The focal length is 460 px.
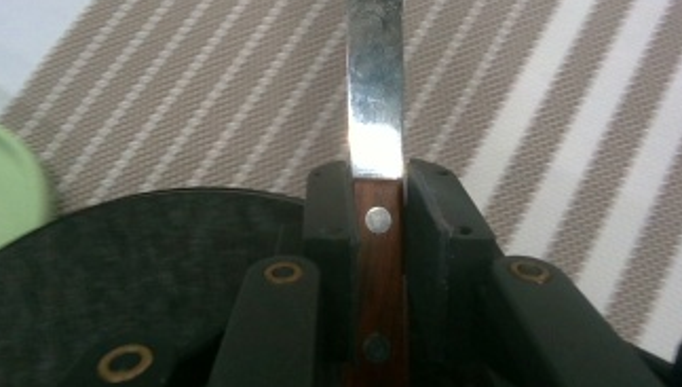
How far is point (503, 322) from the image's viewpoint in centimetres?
6.6

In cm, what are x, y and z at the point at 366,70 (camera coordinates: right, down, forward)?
(0.5, -2.6, 9.5)

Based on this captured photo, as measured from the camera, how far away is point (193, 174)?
0.154 metres

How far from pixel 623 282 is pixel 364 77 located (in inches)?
4.20

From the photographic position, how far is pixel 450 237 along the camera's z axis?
75 mm

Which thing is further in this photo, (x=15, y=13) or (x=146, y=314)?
(x=15, y=13)

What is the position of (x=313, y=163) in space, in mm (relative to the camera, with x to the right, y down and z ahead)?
(-9, -10, 153)

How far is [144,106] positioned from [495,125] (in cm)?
12.2

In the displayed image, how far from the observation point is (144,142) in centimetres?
15.7

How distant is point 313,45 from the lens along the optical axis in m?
0.164

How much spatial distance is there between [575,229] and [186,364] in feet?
0.414

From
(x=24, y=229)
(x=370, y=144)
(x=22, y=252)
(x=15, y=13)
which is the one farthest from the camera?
(x=15, y=13)

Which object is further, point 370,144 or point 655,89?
point 655,89

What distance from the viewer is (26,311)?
12.5 cm

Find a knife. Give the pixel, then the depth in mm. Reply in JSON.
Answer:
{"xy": [374, 79], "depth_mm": 95}

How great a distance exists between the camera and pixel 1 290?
12.5 centimetres

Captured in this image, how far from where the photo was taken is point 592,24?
0.531 feet

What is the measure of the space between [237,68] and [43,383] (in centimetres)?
11.2
